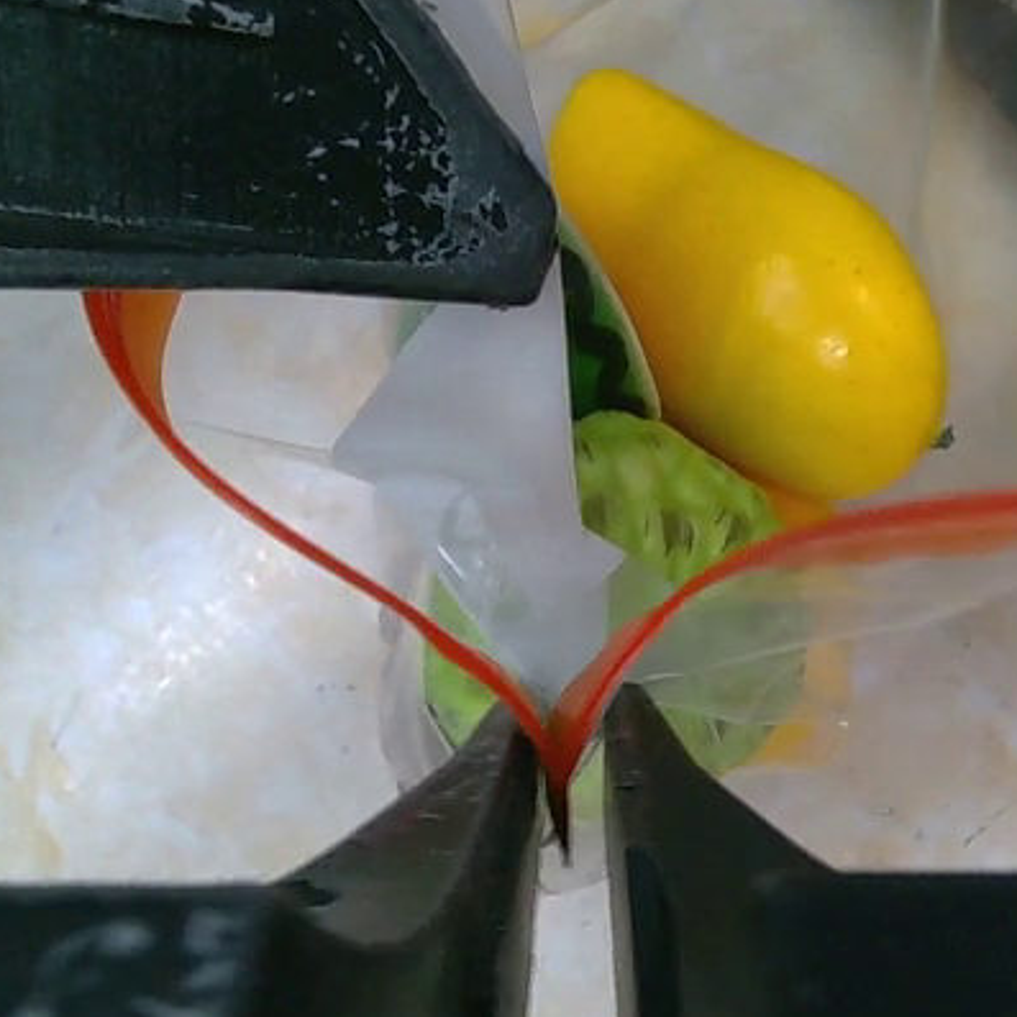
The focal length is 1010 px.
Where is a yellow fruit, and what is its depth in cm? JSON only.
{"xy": [774, 298], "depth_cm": 20.7}
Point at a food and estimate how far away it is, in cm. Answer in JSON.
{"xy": [657, 495], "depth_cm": 19.3}
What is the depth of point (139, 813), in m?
0.32
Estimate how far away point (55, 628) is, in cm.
33.7
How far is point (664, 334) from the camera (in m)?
0.22
